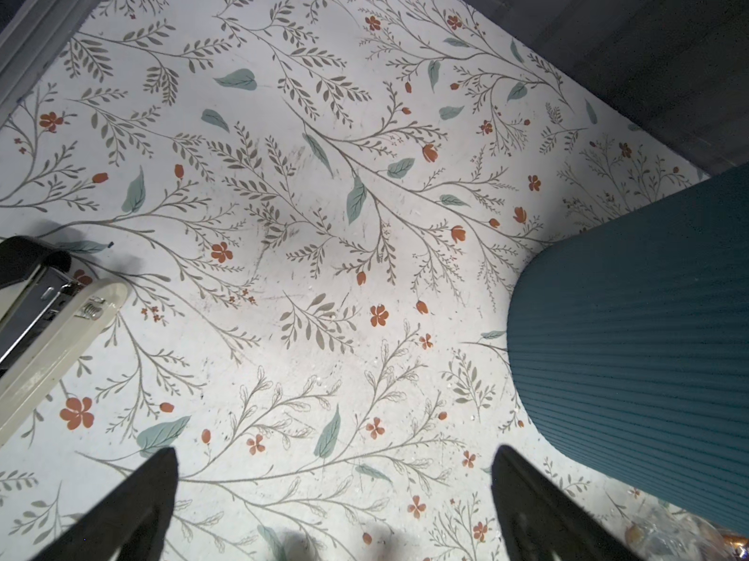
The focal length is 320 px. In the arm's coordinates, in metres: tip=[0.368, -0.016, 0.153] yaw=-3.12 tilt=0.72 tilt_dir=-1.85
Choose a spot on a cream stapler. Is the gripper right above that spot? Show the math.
Cream stapler: pixel (15, 327)
Spot straight below the gripper: (280, 405)
Offset right in the picture ≈ -0.147 m
Offset up in the picture ≈ 0.046 m
Picture right, in the arm's axes = (cos(yaw), sin(yaw)) = (cos(-3.12), sin(-3.12)) = (-1.000, -0.022)
Picture up, in the arm's axes = (-sin(yaw), cos(yaw)) = (0.022, -1.000)
Move = offset right · picture right + offset up · picture up = -0.147 · (-1.000, -0.022) + 0.046 · (0.022, -1.000) = (0.148, -0.043) m
Goal = tip + move = (0.368, -0.016) + (0.148, -0.043) = (0.516, -0.059) m
Length of the move = √(0.148² + (-0.043)²) = 0.154 m
Lined up (within 0.02 m)? 0.154 ≥ 0.02, so no
